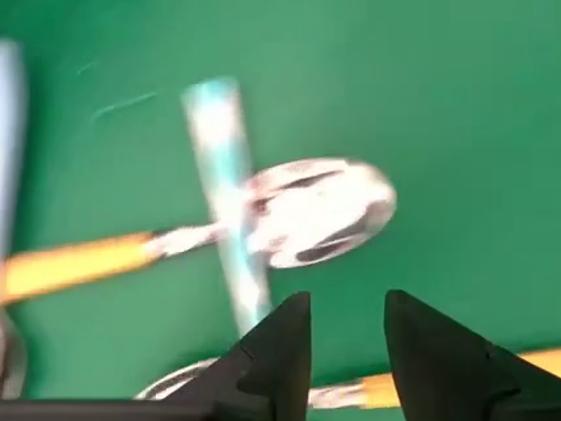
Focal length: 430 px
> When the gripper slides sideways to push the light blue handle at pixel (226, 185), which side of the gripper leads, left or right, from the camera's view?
left
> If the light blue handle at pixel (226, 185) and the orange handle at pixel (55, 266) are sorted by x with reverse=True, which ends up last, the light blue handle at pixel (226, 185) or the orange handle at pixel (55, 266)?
the orange handle
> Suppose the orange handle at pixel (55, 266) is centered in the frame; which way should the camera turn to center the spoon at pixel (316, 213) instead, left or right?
right
